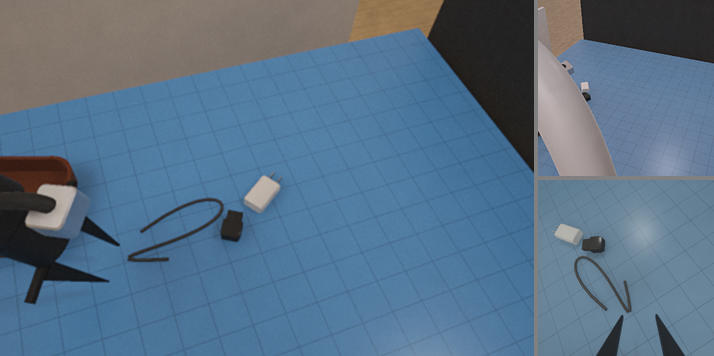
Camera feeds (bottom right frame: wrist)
Sideways and up-down adjustment to point the claw at the plug @ <593, 244>, in millimeters? Use signs: + is right and down. Answer: (-80, -87)
How far back from the lens is the plug @ <593, 244>, in millimeters? Answer: 239
